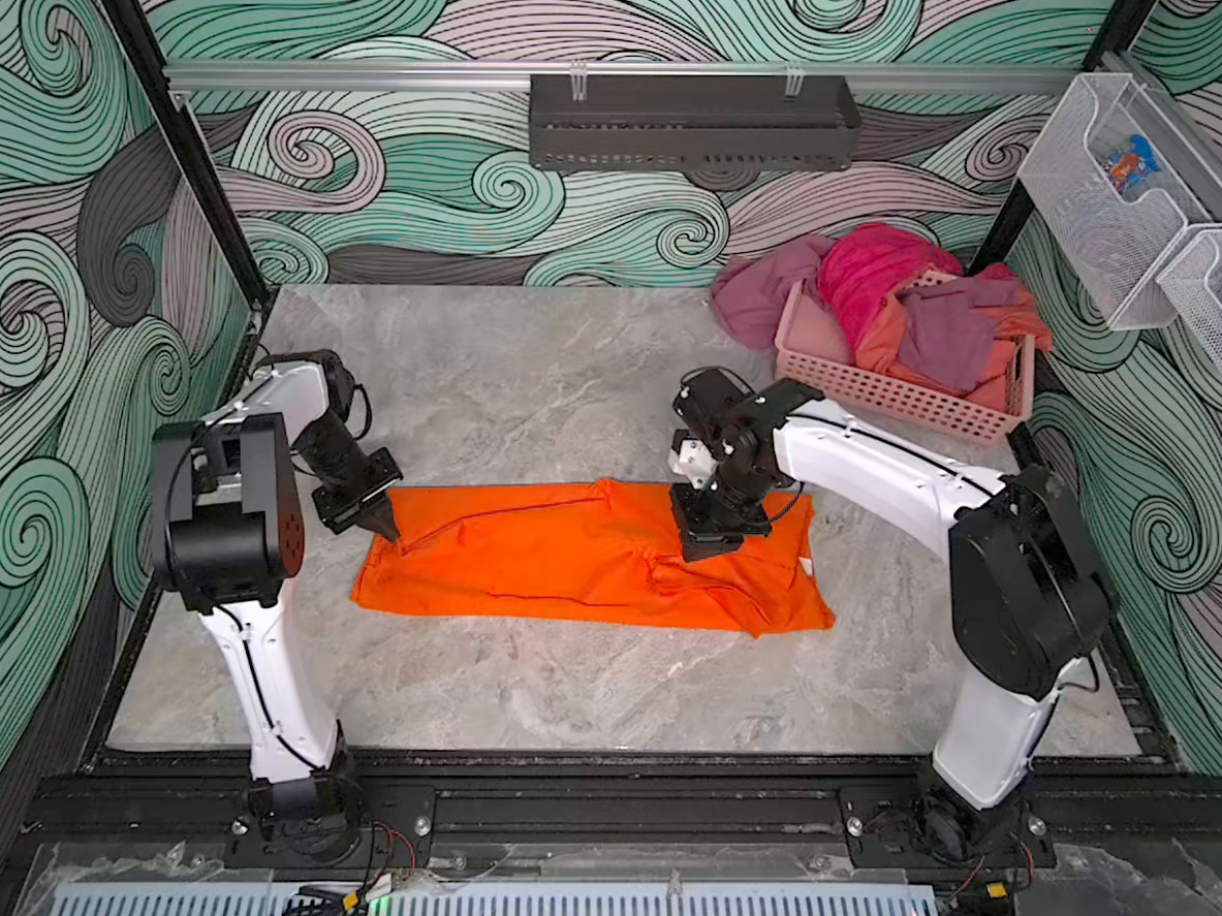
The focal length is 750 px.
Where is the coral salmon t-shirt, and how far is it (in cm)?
(878, 347), 108.9 cm
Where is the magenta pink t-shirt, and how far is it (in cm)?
(862, 266), 110.6 cm
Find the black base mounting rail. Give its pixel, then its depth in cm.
(393, 821), 75.6 cm
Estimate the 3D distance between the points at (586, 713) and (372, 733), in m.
0.232
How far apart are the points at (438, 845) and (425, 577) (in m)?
0.281
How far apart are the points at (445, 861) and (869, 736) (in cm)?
45.7
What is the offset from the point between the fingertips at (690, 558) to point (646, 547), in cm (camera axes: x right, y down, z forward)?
-4.6, 0.3, 5.7
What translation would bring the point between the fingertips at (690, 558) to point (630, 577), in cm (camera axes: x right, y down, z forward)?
-6.6, 3.6, 4.4
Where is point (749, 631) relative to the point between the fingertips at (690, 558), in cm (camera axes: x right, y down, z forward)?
6.6, 8.1, -1.0
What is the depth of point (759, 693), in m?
0.834
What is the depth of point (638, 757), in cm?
82.0
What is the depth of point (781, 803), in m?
0.771
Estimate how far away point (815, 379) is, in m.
1.076
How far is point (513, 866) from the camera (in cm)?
73.7
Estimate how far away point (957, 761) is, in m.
0.630
